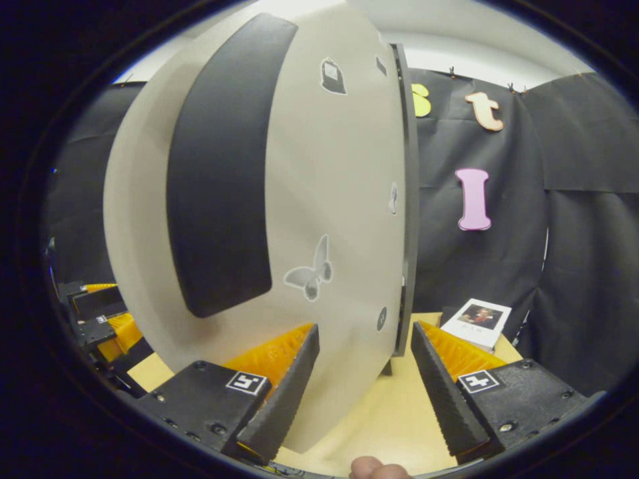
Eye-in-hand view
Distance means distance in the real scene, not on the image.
Measured point to point, point (442, 228) and point (471, 217) are 5 inches apart.
Point (487, 326) and point (305, 341) are 23 inches apart.
The photo places point (305, 341) at a depth of 5 inches.
Point (507, 267) sits 26 inches from the camera.
Seen from the camera, point (532, 219) lies at a depth of 23 inches.
The distance between the lens and point (487, 326) is 16 inches.
